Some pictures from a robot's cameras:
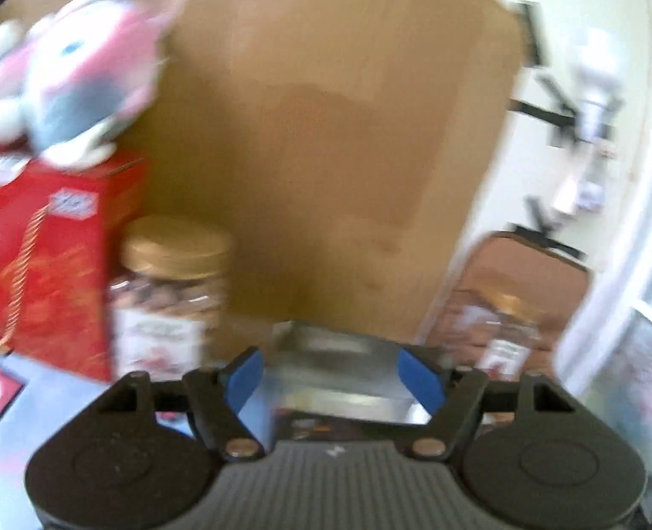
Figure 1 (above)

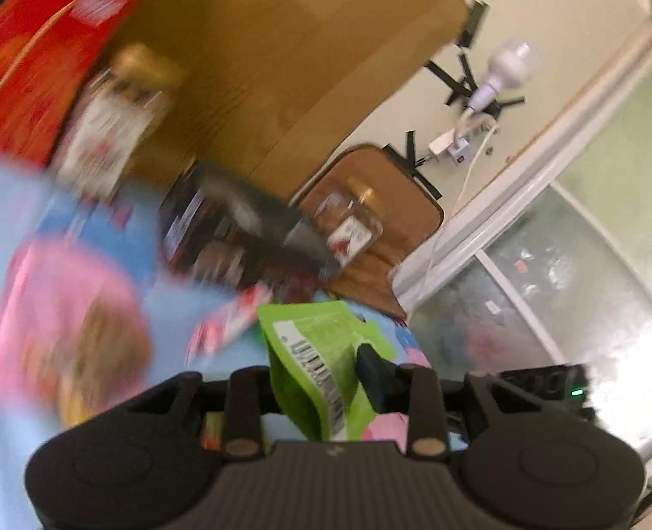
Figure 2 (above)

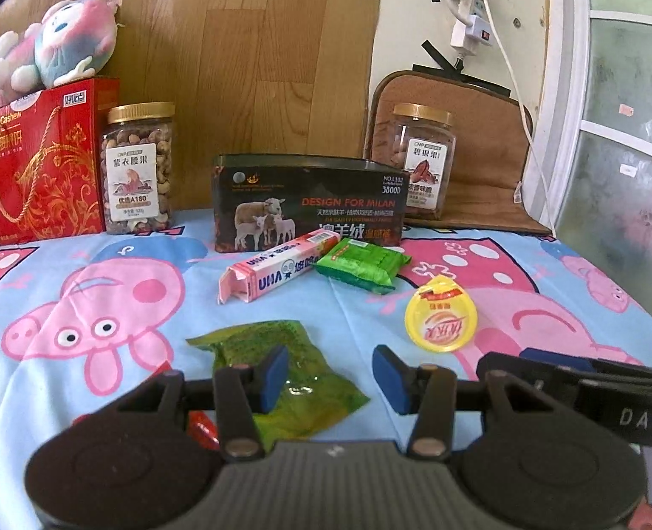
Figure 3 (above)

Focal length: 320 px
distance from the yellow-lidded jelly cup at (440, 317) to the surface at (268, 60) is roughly 16.8 inches
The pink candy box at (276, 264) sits 9.4 inches from the camera.
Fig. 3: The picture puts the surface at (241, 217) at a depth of 11.3 inches.
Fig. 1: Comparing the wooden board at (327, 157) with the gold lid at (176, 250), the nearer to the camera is the gold lid.
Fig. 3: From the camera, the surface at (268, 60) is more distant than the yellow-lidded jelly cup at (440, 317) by 8.0 inches.
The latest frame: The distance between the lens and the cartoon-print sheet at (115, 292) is 8.5 inches.
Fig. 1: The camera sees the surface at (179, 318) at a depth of 8.5 inches.
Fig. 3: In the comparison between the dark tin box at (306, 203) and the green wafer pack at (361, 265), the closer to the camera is the green wafer pack.
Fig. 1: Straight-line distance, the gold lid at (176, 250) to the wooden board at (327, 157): 7.4 inches.
